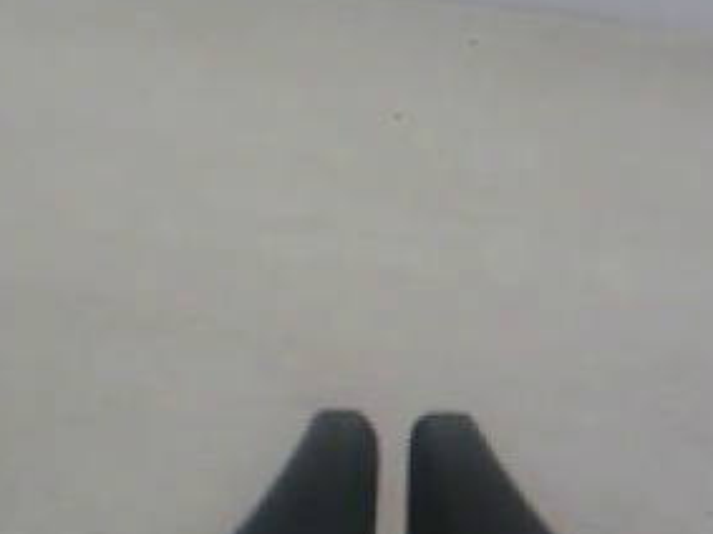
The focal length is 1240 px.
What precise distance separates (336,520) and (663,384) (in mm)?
378

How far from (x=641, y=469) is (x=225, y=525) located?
0.455ft

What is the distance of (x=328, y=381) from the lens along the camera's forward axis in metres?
0.435

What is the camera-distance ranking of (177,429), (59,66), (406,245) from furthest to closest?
(59,66)
(406,245)
(177,429)

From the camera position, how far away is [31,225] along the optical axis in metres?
0.496

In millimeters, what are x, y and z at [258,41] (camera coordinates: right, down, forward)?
(-53, -121, 664)

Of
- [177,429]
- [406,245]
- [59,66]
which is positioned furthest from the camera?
[59,66]

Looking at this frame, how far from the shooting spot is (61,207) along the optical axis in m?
0.510

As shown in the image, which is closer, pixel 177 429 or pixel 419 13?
pixel 177 429

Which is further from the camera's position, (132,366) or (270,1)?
(270,1)

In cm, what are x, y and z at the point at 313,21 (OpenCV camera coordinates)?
(-2.4, -13.8, 69.4)

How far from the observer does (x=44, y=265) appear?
47.5cm

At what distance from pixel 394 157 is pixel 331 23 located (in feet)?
0.500

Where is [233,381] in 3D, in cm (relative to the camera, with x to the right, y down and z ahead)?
(-4.2, 3.9, 43.0)

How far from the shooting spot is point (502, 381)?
444 mm

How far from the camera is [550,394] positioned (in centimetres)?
44.0

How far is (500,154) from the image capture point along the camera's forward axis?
0.584 meters

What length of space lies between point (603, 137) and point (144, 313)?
0.265 metres

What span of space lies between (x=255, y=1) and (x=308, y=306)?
0.968 ft

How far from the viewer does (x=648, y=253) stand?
1.724 ft

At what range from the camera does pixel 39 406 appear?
41.0 centimetres

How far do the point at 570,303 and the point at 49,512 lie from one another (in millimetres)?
217

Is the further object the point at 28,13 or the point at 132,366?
the point at 28,13
